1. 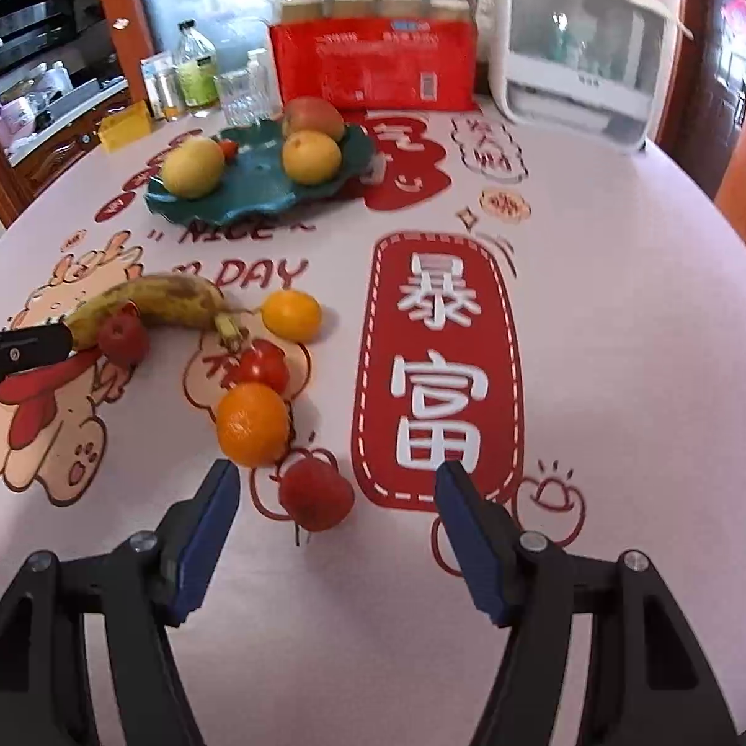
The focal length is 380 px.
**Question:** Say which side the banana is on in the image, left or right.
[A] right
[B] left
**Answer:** [B] left

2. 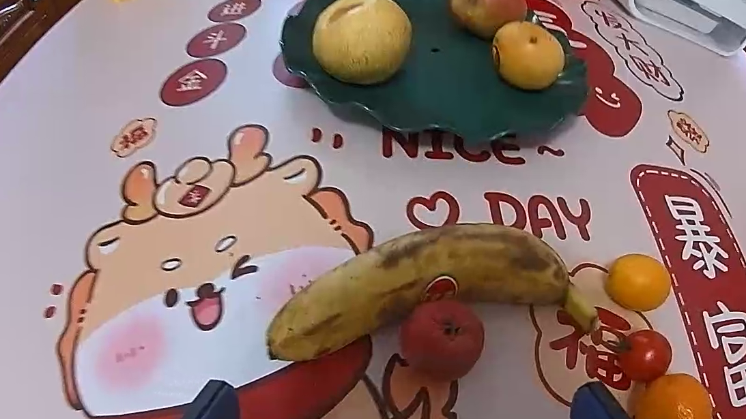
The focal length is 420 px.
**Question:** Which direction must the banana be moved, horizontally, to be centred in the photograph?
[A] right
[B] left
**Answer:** [B] left

